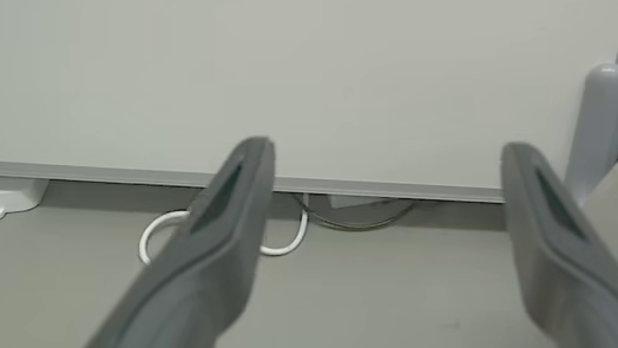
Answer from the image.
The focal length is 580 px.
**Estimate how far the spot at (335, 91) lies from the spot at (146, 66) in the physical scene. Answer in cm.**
About 19.9 cm.

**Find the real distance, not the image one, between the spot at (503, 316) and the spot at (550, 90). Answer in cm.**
24.4 cm or so.

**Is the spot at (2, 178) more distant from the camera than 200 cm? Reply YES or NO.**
NO.

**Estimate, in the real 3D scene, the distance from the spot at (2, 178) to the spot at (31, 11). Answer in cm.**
Looks like 26.4 cm.

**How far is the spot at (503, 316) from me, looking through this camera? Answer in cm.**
Roughly 59.9 cm from the viewpoint.

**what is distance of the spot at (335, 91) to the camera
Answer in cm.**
I'd estimate 60.6 cm.

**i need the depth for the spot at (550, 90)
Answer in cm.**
Close to 56.2 cm.

